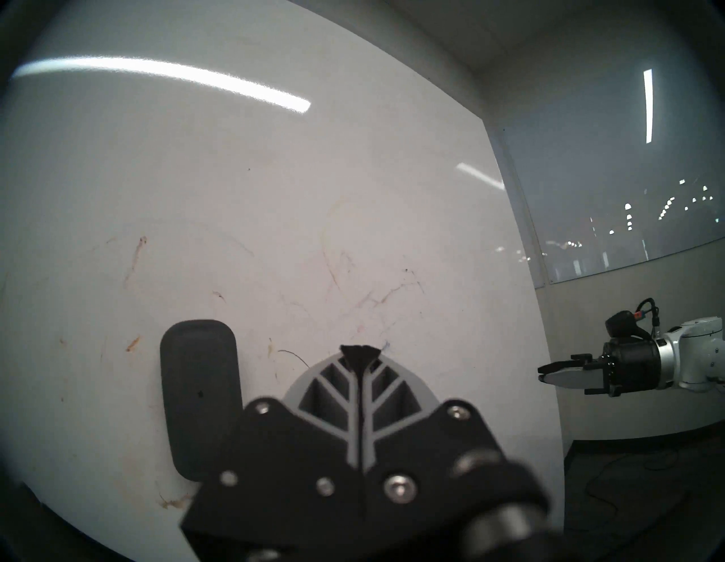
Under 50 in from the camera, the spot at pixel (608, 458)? no
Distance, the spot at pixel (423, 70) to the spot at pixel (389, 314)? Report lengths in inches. The distance is about 72.6 in.
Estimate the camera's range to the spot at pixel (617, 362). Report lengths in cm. 30.0 cm or so.
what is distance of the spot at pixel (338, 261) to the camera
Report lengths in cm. That's 35.4 cm.
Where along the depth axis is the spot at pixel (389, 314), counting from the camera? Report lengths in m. The depth is 0.386 m.
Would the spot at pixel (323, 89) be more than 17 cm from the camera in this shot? yes
